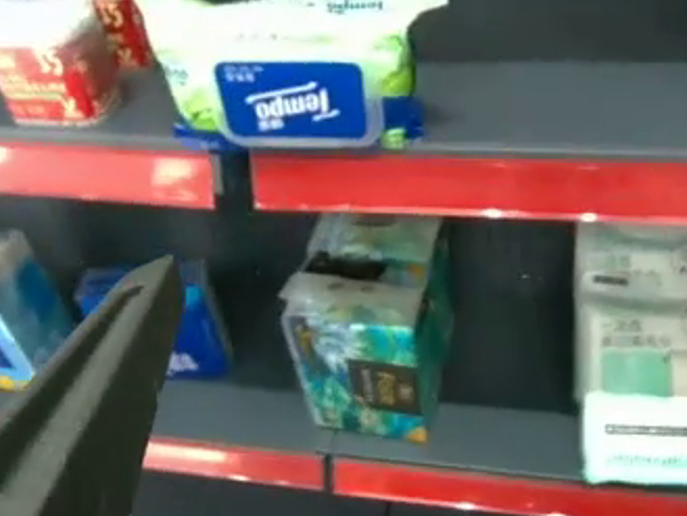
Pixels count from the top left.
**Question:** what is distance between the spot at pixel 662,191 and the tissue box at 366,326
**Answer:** Approximately 29.4cm.

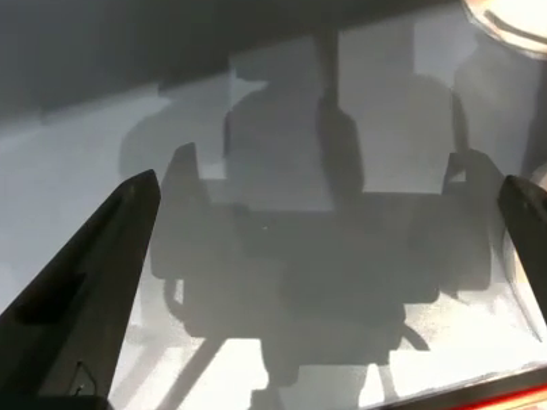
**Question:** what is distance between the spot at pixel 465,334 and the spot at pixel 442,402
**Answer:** Approximately 2.6cm.

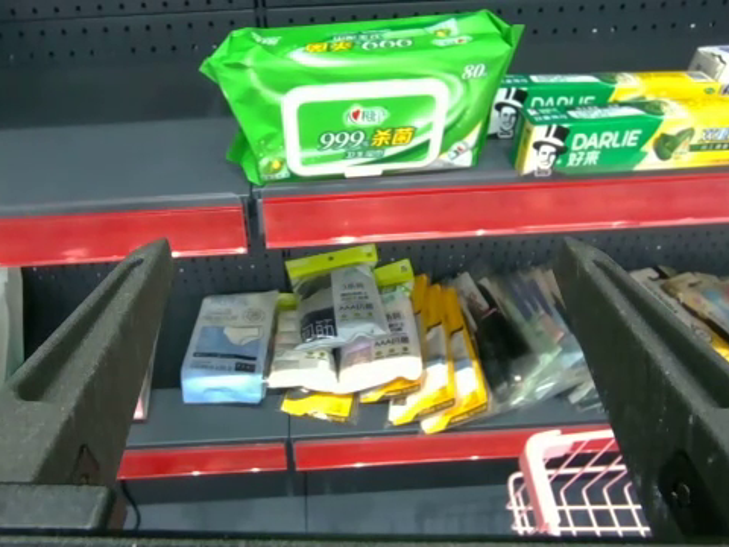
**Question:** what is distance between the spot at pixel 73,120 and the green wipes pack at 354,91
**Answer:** Approximately 32.2cm.

